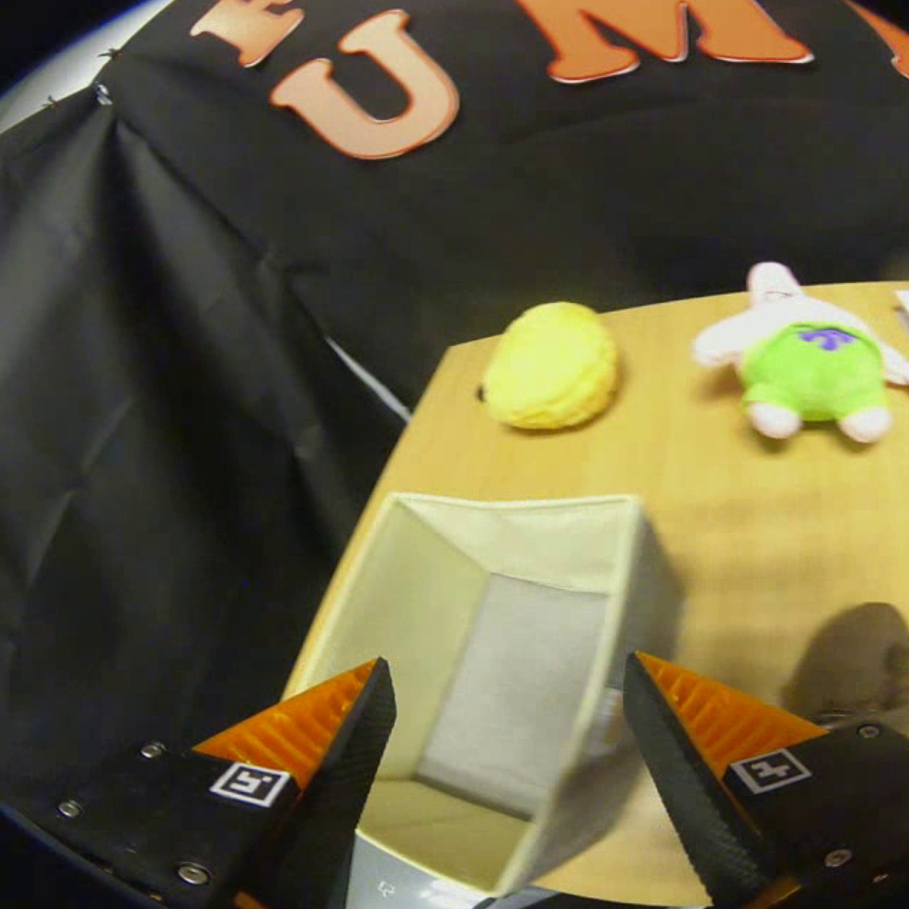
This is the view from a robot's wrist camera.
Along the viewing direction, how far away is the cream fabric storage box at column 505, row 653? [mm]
374 mm
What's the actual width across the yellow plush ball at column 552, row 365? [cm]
14.8 cm
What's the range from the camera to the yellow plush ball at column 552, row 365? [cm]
46.2 cm
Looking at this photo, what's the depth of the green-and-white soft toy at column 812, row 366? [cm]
30.2 cm
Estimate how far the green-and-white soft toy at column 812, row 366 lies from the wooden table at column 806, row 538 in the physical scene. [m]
0.157 m
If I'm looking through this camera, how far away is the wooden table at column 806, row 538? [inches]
12.5 in
